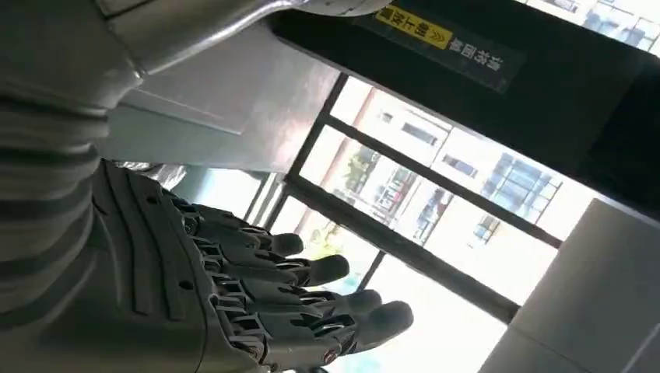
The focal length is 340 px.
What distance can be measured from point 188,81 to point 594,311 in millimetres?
2339

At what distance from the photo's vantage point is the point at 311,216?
8.806 ft

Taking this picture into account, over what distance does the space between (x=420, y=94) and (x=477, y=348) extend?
2.501m

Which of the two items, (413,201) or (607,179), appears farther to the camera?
(413,201)

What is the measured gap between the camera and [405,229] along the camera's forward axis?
8.336 ft

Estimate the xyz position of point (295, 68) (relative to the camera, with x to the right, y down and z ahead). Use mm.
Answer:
(-60, -200, 557)

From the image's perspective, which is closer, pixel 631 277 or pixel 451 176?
pixel 631 277

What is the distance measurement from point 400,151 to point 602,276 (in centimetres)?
143.0

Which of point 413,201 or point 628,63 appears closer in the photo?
point 628,63

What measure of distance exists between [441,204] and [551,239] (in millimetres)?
740

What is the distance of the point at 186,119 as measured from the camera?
1.249 feet

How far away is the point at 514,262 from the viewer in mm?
2324

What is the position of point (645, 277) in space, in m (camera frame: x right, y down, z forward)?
(1.657, 0.465, 1.760)

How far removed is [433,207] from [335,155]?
0.847 meters

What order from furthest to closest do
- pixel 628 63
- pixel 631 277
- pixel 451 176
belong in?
pixel 451 176
pixel 631 277
pixel 628 63

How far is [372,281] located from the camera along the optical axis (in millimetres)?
2575

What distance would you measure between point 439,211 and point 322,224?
891 mm

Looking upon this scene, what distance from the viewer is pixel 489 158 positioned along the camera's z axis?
242.6 cm

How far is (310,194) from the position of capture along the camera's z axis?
266.8cm

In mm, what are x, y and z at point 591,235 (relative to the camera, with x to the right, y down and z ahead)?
(1453, 261, 1859)

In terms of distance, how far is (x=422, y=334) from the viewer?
8.075 ft

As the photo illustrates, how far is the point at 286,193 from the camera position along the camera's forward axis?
2709mm

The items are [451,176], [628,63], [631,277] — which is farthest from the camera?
[451,176]
